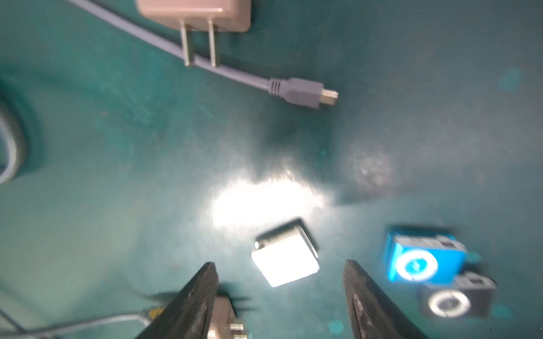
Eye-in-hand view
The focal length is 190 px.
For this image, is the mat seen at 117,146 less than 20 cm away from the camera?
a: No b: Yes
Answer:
b
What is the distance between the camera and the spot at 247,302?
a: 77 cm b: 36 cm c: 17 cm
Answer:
c
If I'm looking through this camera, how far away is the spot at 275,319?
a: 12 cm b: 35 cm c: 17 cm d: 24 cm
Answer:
c
